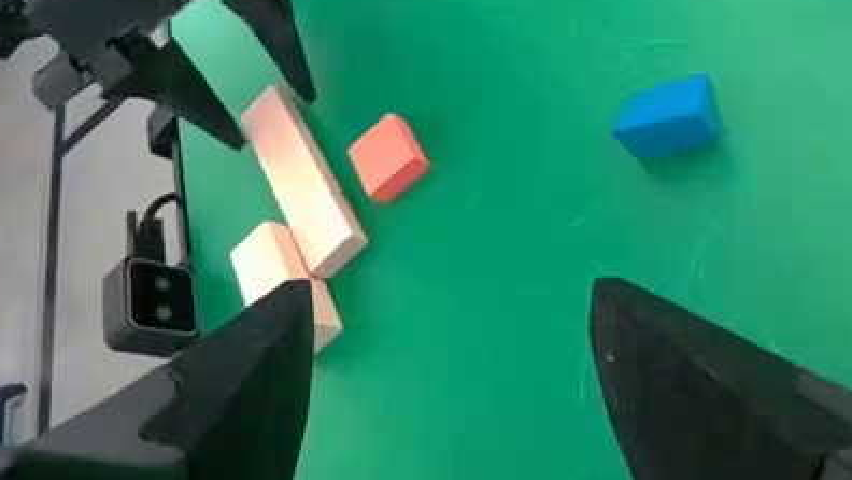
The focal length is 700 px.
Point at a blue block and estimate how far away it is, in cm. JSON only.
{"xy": [668, 117], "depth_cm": 24.0}
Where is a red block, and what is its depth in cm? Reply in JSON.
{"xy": [390, 162], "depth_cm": 32.8}
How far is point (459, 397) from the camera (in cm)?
28.4
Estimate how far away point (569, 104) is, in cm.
29.4
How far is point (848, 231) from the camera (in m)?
0.216
